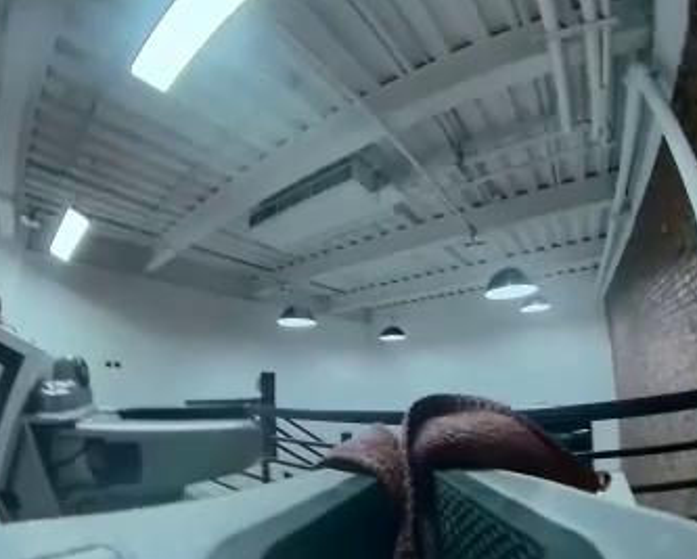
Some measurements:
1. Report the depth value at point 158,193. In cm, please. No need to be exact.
315
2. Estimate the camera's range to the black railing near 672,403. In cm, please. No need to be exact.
83
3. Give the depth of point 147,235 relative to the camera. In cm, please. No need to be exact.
398
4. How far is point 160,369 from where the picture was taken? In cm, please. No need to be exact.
423
